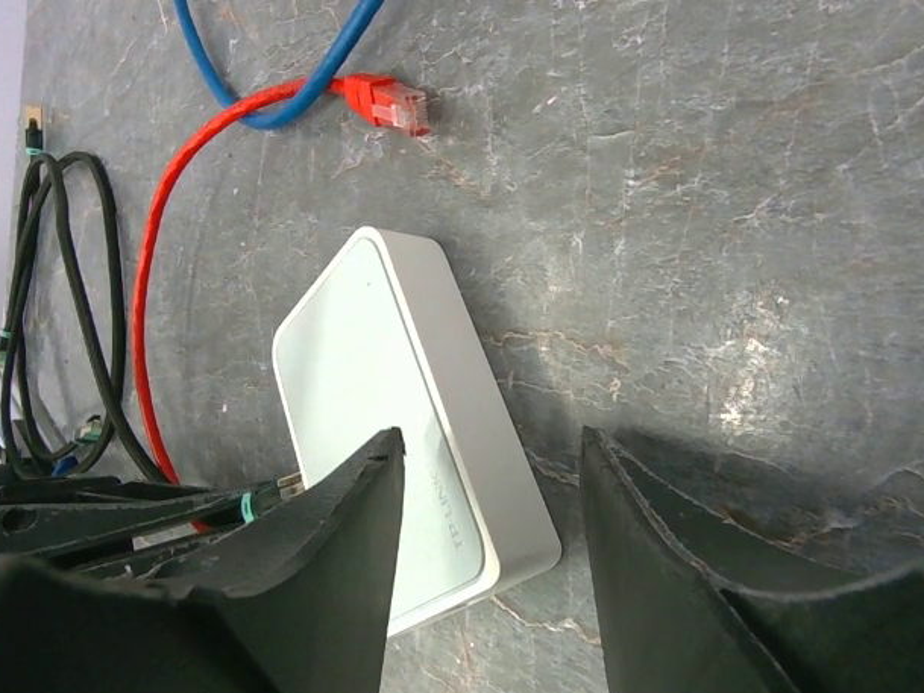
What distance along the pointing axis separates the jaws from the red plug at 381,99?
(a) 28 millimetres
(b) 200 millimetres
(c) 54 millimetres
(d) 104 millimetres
(d) 104 millimetres
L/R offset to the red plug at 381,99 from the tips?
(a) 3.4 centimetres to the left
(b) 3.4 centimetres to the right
(a) 3.4 centimetres to the left
